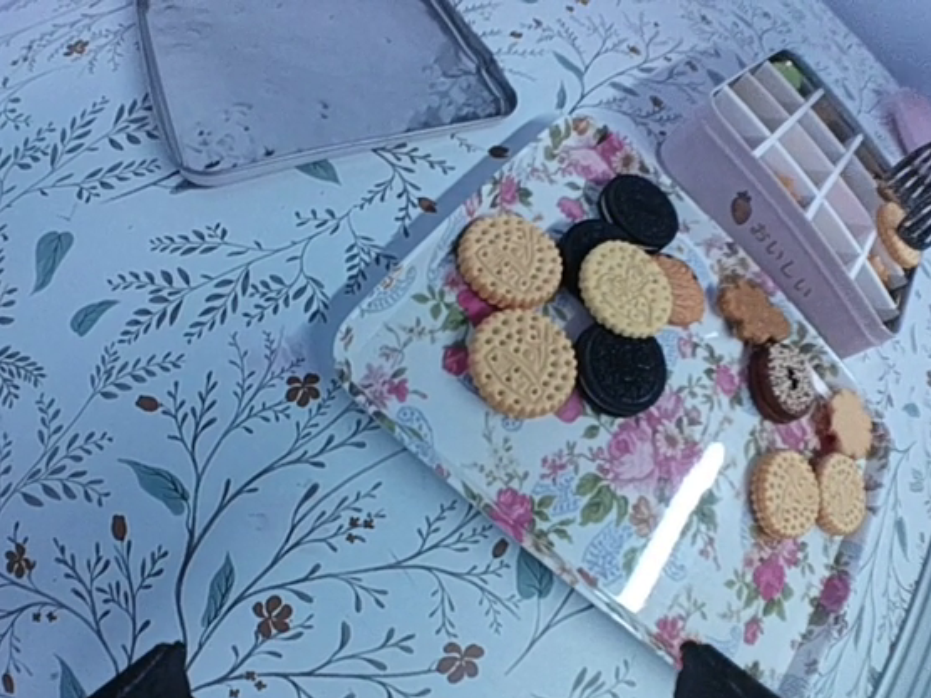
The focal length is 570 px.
To back off from the brown flower-shaped cookie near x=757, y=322, should the gripper head right or left in the camera's view? Left
Would the brown flower-shaped cookie survive a crop that discards everything to the left of the gripper? Yes
If the floral tray near x=630, y=506 were pushed to the left in the image, would it end up nearer the photo's centre? Yes
